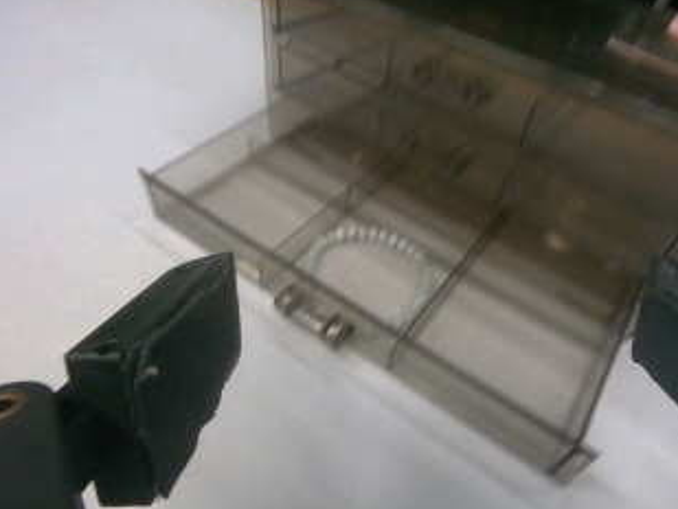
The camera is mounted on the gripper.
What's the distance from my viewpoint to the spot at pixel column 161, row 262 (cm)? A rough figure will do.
About 24 centimeters
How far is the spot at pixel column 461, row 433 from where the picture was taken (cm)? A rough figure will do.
About 18 centimeters
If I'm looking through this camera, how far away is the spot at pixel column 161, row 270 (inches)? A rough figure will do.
About 9 inches
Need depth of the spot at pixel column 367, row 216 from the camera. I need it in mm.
About 265 millimeters
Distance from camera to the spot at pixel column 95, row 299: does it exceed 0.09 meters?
Yes
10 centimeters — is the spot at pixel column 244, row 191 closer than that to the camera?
No
